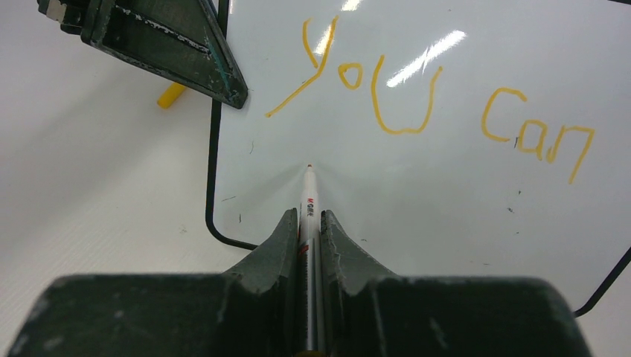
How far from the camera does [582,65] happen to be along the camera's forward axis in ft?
0.588

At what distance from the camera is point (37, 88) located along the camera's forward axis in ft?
1.032

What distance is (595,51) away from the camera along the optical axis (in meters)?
0.176

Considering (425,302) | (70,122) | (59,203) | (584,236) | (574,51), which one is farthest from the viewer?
(70,122)

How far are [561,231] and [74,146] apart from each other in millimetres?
407

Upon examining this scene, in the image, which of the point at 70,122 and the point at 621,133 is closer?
the point at 621,133

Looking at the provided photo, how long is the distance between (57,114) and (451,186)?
1.168ft

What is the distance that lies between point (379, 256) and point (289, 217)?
5.59 inches

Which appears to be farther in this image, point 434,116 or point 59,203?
point 59,203

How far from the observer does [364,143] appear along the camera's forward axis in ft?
0.702

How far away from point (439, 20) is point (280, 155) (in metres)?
0.126

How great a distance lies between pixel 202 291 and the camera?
0.108 ft

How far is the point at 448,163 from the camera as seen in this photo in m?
0.214

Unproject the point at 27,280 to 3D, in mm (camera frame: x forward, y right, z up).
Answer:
(240, -215, -75)

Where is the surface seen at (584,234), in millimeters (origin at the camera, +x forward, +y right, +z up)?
(223, 190, -39)

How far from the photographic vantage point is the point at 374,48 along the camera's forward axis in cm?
18.5

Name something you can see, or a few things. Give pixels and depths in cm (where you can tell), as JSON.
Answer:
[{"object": "white marker", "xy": [309, 195]}, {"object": "yellow marker cap", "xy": [170, 95], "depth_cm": 32.9}]

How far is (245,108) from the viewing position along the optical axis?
213mm
